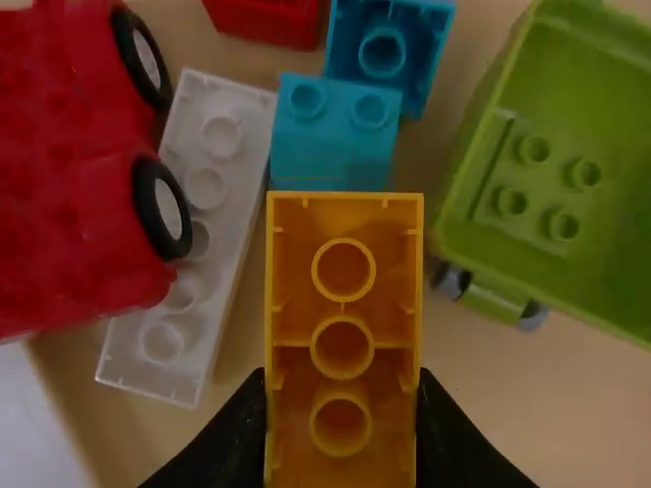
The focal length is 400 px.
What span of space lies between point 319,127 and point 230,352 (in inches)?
3.11

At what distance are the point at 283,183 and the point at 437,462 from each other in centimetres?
7.8

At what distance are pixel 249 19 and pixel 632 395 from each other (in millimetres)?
173

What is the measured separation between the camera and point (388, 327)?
0.09m

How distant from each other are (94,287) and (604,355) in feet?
0.52

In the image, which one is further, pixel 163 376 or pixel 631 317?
pixel 163 376

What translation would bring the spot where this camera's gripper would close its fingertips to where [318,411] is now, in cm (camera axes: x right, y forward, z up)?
(-0.4, -0.9, -0.1)

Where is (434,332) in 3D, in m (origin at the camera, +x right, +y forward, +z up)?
(0.033, 0.132, -0.028)

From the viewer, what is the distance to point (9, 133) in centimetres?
10.1

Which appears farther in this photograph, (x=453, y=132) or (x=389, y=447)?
(x=453, y=132)

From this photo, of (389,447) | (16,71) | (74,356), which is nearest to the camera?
(389,447)

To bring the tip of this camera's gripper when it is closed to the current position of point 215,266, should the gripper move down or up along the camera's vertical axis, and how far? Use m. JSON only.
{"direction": "up", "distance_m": 0.029}

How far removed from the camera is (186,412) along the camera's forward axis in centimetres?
13.1

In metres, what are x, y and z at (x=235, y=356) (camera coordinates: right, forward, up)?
(-0.033, 0.133, -0.036)

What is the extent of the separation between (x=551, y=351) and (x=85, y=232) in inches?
5.65

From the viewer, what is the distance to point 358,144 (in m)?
0.10

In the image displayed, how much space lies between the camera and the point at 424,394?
7.7 centimetres

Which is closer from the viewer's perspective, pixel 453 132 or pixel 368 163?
pixel 368 163

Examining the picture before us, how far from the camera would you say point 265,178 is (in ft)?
0.41

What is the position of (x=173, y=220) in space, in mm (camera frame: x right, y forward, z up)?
(-45, 110, 8)

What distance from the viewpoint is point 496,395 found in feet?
0.43

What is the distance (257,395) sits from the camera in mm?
78

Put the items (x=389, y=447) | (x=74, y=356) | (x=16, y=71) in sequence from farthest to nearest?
(x=74, y=356) → (x=16, y=71) → (x=389, y=447)

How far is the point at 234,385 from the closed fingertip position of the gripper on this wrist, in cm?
5.2

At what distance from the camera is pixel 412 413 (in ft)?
0.27

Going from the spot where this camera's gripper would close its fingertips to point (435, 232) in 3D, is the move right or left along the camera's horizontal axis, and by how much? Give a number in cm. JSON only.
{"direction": "right", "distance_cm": 2.2}

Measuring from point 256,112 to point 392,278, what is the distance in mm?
69
